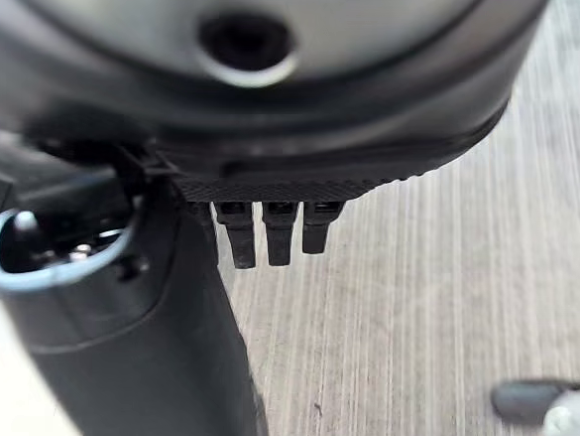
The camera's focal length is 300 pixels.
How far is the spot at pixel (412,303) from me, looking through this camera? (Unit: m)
0.583 meters.

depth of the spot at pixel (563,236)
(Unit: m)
Approximately 0.534 meters.

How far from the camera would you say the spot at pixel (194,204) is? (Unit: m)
That's 0.073 meters.

